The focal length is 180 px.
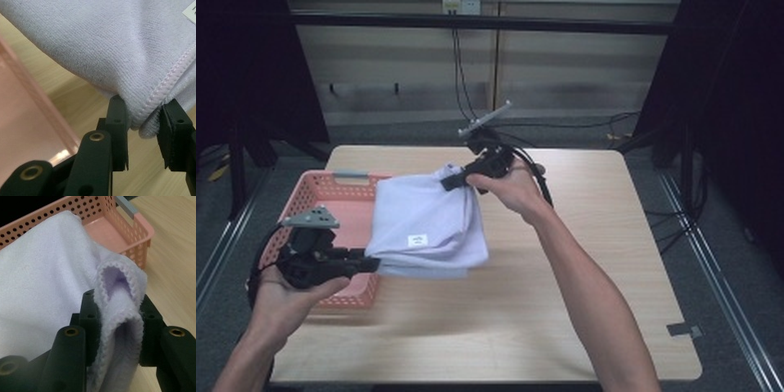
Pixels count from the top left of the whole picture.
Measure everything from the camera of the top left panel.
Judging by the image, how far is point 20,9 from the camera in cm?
12.2

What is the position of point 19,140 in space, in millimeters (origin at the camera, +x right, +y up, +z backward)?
(-107, -59, -263)

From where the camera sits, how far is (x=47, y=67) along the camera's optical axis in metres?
0.32

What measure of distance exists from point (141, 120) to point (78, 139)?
11.3cm

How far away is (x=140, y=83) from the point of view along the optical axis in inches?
3.57

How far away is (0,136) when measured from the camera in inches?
10.45

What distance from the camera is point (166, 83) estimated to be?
8.7 centimetres

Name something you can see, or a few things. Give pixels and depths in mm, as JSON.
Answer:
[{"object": "stitched hem", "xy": [163, 87], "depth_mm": 87}]

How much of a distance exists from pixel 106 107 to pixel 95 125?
0.117ft

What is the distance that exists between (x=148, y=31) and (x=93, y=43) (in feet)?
0.12

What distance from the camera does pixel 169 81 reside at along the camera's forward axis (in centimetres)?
8.7

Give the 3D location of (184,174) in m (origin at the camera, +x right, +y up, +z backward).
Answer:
(0.126, -0.112, -0.245)

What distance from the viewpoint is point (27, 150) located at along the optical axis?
25.8cm

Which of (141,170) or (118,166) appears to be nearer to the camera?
(118,166)

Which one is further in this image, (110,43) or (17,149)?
(17,149)

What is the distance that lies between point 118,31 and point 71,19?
0.099ft

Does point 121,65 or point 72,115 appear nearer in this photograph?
point 121,65

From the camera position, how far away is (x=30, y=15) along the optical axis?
0.371 feet
